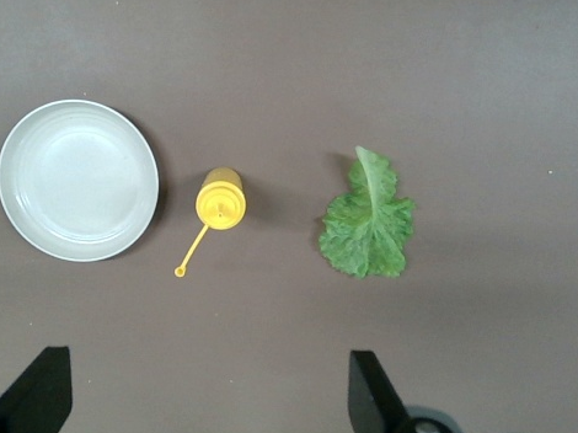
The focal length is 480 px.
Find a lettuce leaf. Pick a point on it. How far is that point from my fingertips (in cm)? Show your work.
Where the fingertips would meet: pixel (213, 360), depth ≈ 16.4 cm
Lettuce leaf: pixel (363, 238), depth ≈ 58.3 cm
Ahead = object depth − fingertip depth = 58.3 − 16.4 = 41.9 cm
Right of the fingertips ≈ 15.5 cm
Down from the fingertips ≈ 0.2 cm
Straight-line distance = √(ahead² + right² + down²) = √(41.9² + 15.5² + 0.2²) = 44.7 cm
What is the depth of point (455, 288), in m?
0.609
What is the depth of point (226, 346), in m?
0.629
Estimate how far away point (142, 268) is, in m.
0.616
